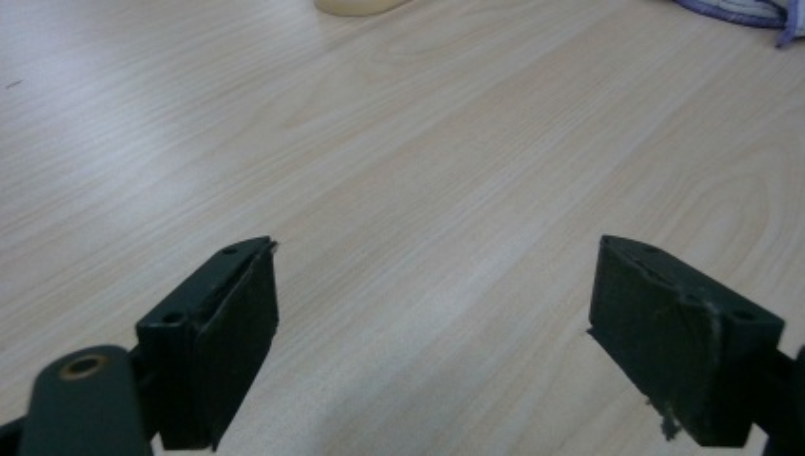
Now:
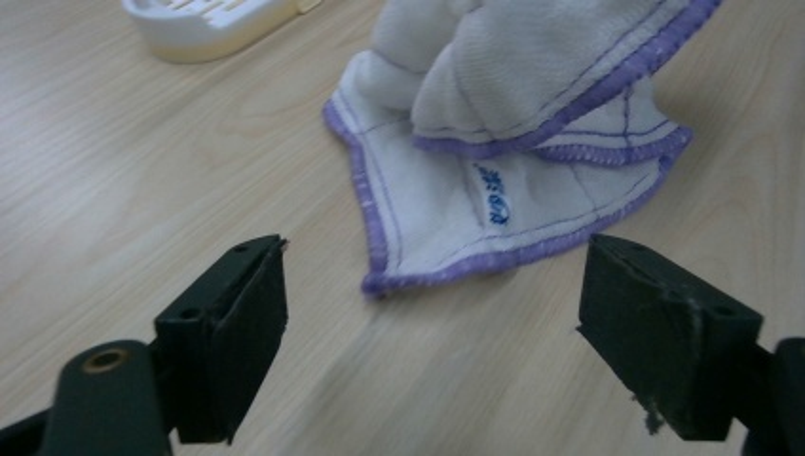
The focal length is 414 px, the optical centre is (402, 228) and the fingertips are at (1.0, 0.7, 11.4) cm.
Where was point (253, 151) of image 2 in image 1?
[400, 75]
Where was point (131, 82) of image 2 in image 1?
[304, 24]
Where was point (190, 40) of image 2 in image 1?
out of view
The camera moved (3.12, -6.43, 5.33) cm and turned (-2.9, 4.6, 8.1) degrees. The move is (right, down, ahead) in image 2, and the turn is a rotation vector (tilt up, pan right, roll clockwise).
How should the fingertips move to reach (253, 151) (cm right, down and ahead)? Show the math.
In image 1: (400, 75)
Lens distortion: small
With the camera's turn undone = (400, 75) rotated by (2.9, -4.6, -8.1) degrees = (343, 54)
Parallax in y = 54 − 151 = -97 px
Pixels from centre = 54 − 228 = -174 px
Depth = (focal length × move down − pixels from centre × move ahead) ÷ parallax = (414 × (-6.43) − (-174) × 5.33) ÷ (-97) = (-2662.02 − (-927.42)) ÷ (-97) = -1734.6 ÷ (-97) = 17.9 cm
Right of the camera = (x − centre x) × depth ÷ focal length = (253 − 402) × 17.9 ÷ 414 = -6.4 cm
Down from the camera = (y − centre y) × depth ÷ focal length = (151 − 228) × 17.9 ÷ 414 = -3.3 cm
Offset = (right, down, depth) − fingertips = (-6.4, -3.3, 17.9) − (1.0, 0.7, 11.4) = (-7.4, -4.0, 6.5) cm
Between the fingers? no
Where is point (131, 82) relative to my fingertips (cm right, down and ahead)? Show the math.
In image 1: (304, 24)
Lens distortion: small
With the camera's turn undone = (304, 24) rotated by (2.9, -4.6, -8.1) degrees = (234, 11)
Parallax in x = 234 − 131 = 103 px
Pixels from centre = 234 − 402 = -168 px
Depth = (focal length × move right − pixels from centre × move ahead) ÷ parallax = (414 × 3.12 − (-168) × 5.33) ÷ 103 = (1291.68 − (-895.44)) ÷ 103 = 2187.12 ÷ 103 = 21.2 cm
Right of the camera ≈ -14.0 cm
Down from the camera ≈ -7.6 cm
Offset = (right, down, depth) − fingertips = (-14.0, -7.6, 21.2) − (1.0, 0.7, 11.4) = (-15.0, -8.3, 9.8) cm
Between the fingers? no
